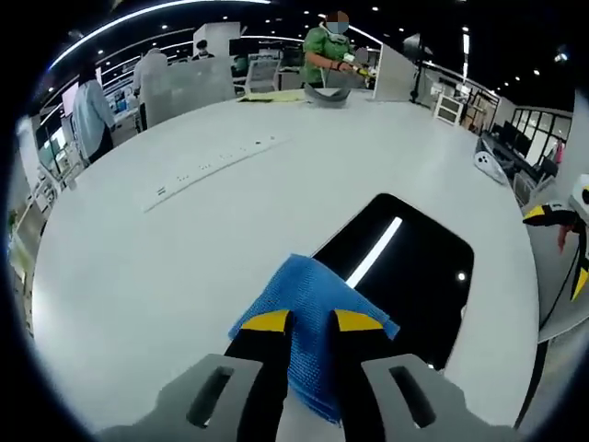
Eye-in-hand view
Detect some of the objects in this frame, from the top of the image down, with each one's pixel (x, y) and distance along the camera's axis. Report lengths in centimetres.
1. office chair: [261, 76]; 196.4 cm
2. yellow cloth: [297, 95]; 74.2 cm
3. gray curved stand: [338, 98]; 58.1 cm
4. white power strip: [180, 180]; 25.6 cm
5. black tablet: [409, 265]; 16.9 cm

